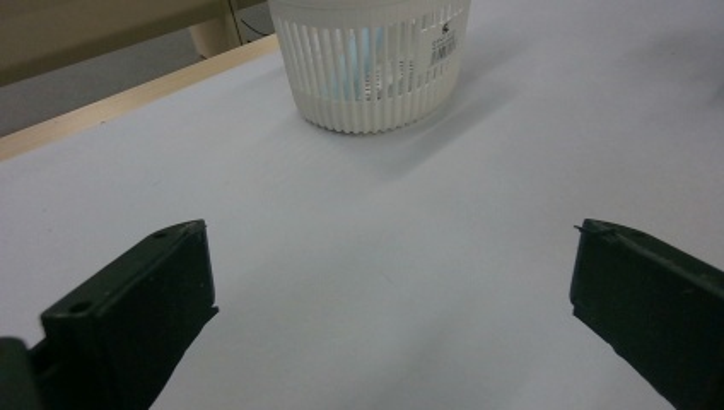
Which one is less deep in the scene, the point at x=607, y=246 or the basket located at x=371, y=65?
The point at x=607, y=246.
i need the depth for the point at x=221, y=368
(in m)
About 0.168 m.
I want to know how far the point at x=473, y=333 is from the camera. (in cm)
About 17.4 cm.
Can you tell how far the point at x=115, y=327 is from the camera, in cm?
About 6.0 cm.
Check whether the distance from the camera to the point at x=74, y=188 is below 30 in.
Yes.
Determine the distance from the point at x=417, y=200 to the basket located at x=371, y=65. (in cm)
About 9.4 cm.
